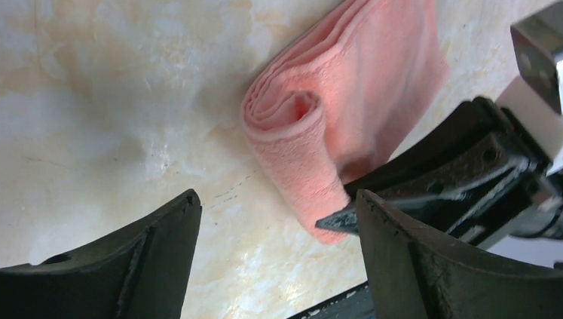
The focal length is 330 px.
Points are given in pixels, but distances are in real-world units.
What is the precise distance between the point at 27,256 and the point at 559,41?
10.12 inches

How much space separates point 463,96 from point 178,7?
14.52 inches

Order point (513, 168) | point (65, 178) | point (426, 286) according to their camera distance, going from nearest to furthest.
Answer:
point (426, 286)
point (65, 178)
point (513, 168)

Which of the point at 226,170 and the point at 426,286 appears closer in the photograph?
the point at 426,286

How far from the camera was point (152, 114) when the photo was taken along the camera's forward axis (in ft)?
0.514

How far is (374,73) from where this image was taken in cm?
22.7

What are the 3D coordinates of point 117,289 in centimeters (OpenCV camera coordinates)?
(-3.7, 3.0, 7.3)

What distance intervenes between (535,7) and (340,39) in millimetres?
442

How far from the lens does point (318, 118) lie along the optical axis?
16.8 centimetres

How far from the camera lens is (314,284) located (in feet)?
1.048

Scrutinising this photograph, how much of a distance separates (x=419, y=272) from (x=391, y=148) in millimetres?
195

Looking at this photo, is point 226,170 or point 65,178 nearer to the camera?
point 65,178

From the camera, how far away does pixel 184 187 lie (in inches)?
7.20

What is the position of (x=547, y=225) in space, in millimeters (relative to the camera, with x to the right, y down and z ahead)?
(171, 43, 209)

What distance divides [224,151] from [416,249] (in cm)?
13.0

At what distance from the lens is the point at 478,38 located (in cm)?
36.8

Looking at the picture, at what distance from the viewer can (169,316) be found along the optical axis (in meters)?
0.107

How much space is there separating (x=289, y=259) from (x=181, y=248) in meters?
0.171

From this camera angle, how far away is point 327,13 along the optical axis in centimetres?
20.7

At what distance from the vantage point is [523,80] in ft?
0.612

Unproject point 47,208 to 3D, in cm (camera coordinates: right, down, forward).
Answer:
(-10.3, 2.2, 14.0)

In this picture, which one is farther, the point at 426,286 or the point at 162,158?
the point at 162,158

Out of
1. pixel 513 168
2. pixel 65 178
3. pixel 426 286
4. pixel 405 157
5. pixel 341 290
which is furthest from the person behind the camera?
pixel 341 290
